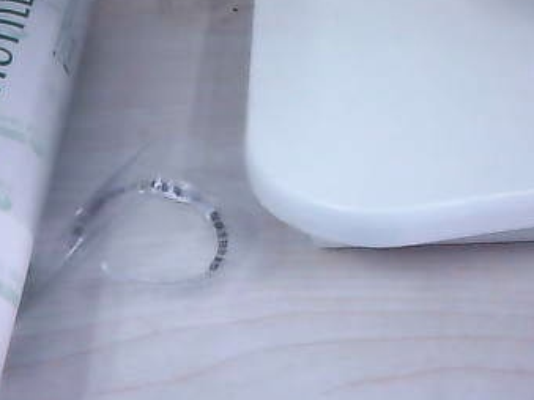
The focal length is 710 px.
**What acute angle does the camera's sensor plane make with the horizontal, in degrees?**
48°

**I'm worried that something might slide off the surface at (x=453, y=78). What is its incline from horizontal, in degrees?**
1°

